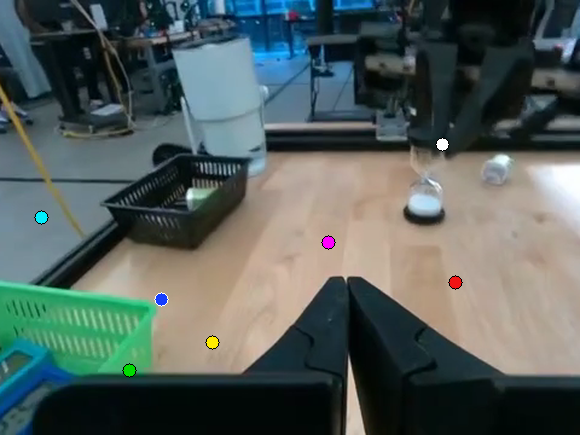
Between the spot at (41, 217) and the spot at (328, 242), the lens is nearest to the spot at (328, 242).
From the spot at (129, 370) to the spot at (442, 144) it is 24.4 centimeters.
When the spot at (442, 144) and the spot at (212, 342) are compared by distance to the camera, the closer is the spot at (442, 144).
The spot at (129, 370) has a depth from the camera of 23.8 centimeters.
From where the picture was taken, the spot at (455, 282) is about 33.7 centimeters away.
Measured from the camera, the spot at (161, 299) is 35.1 centimeters away.
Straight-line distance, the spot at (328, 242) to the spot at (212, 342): 16.5 centimeters.
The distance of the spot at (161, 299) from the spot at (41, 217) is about 236.6 centimeters.
